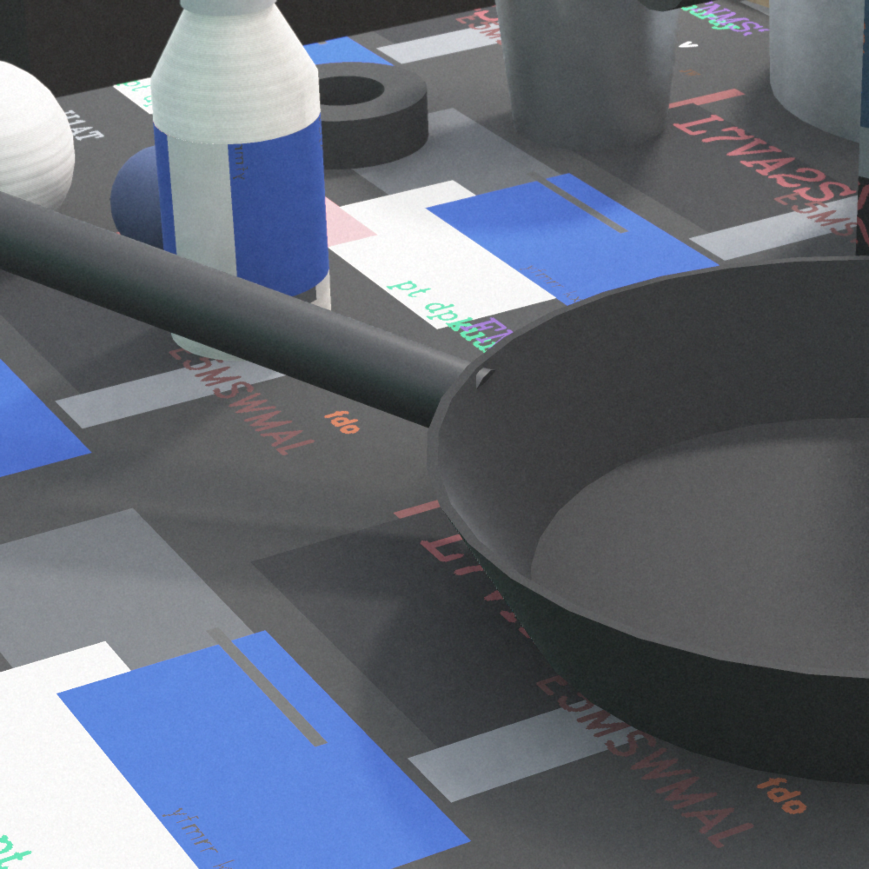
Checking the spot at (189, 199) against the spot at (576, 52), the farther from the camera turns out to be the spot at (576, 52).
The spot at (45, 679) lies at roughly 0.751 m from the camera.
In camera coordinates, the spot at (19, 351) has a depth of 0.931 m.
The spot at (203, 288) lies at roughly 0.827 m from the camera.
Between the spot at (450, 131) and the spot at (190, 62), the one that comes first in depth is the spot at (190, 62).
